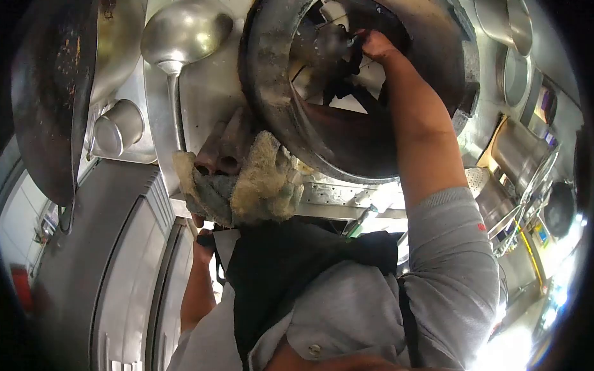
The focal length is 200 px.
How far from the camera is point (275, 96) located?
229 millimetres

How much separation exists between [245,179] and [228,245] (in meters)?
0.31

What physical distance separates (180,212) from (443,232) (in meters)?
0.55

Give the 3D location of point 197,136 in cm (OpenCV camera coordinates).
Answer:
(-19.8, -9.6, 34.8)

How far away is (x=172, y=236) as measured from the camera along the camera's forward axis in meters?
1.28

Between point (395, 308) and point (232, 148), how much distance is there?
25.9 centimetres

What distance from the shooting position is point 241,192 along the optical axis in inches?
10.04

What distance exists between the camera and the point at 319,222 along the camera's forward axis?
0.52 m

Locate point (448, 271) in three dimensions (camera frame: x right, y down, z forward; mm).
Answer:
(140, 82, 127)

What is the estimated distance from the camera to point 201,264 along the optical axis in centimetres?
46.5

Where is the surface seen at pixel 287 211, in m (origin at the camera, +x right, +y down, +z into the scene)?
(-0.015, 0.042, 0.316)

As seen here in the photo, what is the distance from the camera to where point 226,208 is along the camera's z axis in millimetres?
257

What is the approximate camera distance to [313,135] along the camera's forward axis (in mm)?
294

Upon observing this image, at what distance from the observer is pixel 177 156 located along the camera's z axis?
233mm

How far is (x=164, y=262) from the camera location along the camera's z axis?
44.38 inches
